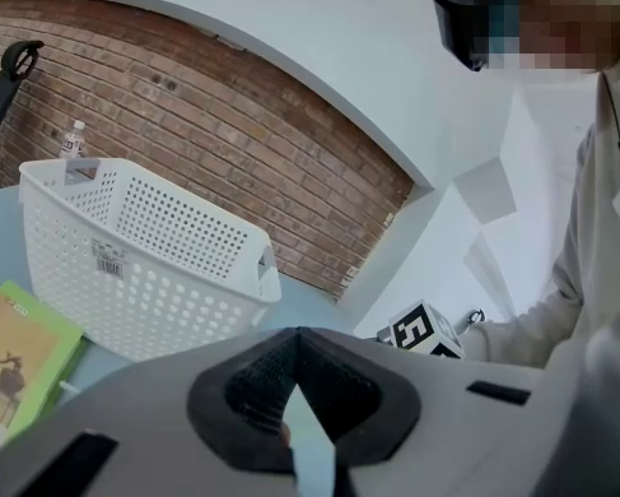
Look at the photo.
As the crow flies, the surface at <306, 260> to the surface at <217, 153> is 0.552 meters.
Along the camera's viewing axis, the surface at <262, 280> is 0.278 meters out.
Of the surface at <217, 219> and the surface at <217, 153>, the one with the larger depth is the surface at <217, 153>.
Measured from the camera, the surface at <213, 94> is 0.491 meters away.
